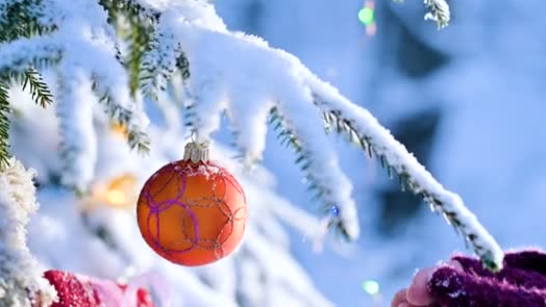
1. Taking depth into account, what's the distance between the orange christmas ball ornament at [192, 210] and the spruce branch at [417, 184] in millimetres? Number only.
212
2. How wide should I open the fingers to get around the orange christmas ball ornament at [192, 210] in millimetres? Number only.
76
3. quick check: the orange christmas ball ornament at [192, 210] or the spruce branch at [417, 184] closer to cam?
spruce branch
